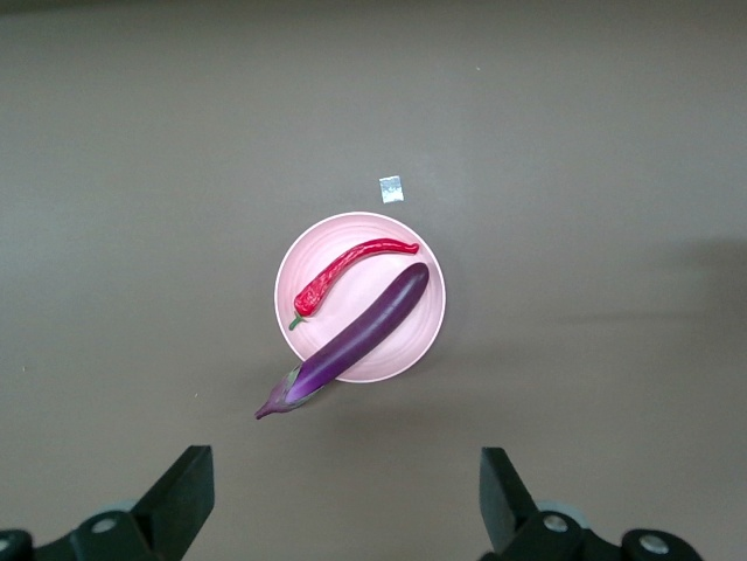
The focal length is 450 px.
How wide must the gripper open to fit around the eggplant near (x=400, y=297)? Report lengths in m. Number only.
0.035
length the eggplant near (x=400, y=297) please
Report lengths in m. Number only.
0.229
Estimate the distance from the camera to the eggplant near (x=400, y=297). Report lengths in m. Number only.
0.493
